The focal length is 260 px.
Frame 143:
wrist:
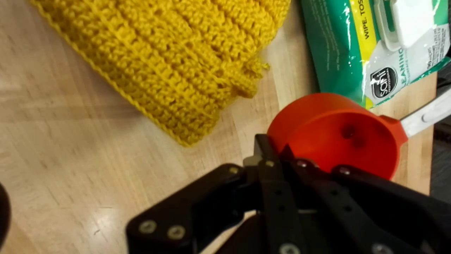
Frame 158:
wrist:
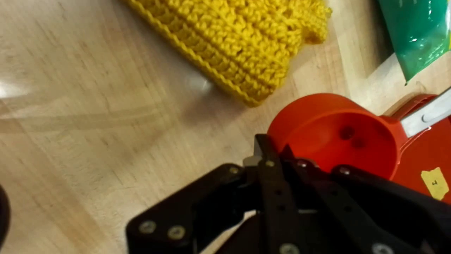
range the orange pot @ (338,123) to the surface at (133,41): 16.3 cm
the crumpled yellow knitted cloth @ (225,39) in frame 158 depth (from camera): 16.5 cm
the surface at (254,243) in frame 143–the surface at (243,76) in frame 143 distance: 14.4 cm
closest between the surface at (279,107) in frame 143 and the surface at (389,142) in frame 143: the surface at (389,142) in frame 143
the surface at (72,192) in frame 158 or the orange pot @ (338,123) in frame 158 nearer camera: the orange pot @ (338,123) in frame 158
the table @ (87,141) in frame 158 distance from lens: 20.7 cm
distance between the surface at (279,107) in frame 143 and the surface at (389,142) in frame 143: 13.1 cm
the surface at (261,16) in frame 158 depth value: 17.0 cm
